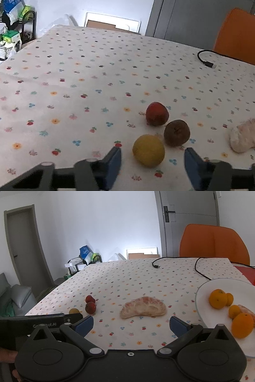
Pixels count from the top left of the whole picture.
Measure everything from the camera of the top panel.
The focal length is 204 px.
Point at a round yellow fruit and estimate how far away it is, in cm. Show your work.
Position in the image: (148, 150)
Edge pixels: (148, 134), (148, 168)
Span in pixels = 168 - 134 = 34 px
Actual span ≈ 2.8 cm
Distance = focal length * actual span / span in pixels = 204 * 2.8 / 34 = 16.8 cm
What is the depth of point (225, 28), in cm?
64.8
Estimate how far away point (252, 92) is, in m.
0.375
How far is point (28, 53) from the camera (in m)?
0.278
